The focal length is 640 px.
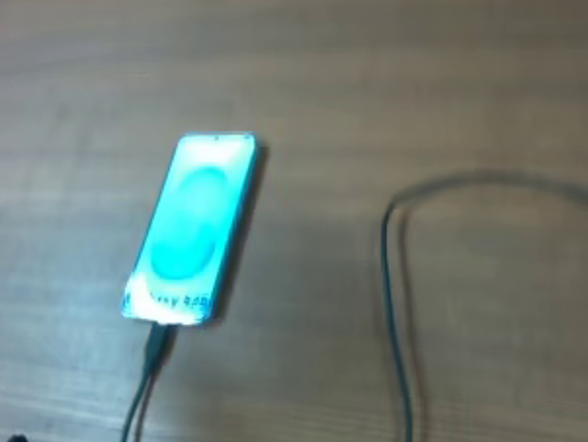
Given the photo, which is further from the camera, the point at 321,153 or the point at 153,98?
the point at 153,98

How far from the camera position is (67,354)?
444mm

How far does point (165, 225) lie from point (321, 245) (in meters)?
0.12

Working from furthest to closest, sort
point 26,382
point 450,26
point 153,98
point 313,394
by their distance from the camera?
1. point 153,98
2. point 450,26
3. point 26,382
4. point 313,394

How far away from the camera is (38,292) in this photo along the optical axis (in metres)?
0.48

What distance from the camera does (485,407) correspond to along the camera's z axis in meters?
0.34

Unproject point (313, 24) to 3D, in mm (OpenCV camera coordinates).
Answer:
(18, -163, 533)

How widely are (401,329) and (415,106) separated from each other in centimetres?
17.0

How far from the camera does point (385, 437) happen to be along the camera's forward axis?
1.145ft

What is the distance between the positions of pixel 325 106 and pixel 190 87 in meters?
0.12

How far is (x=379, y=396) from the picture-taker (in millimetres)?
362

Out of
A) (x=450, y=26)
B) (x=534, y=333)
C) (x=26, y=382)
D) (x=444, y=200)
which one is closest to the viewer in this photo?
(x=534, y=333)

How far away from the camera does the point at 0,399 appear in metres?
0.44

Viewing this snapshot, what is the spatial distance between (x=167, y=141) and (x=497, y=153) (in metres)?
0.26

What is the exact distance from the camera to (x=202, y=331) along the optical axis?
0.42 meters

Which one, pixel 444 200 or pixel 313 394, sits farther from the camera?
pixel 444 200

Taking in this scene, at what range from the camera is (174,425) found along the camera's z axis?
39.3cm

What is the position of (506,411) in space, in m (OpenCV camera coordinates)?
(0.117, 0.104, 0.335)

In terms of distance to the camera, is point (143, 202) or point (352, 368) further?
point (143, 202)

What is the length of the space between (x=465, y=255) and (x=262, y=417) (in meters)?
0.16

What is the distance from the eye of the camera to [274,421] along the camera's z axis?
37.3 cm

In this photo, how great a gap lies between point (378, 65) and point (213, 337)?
23.9cm

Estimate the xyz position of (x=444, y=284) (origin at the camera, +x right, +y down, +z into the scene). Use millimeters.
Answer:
(93, 39, 383)
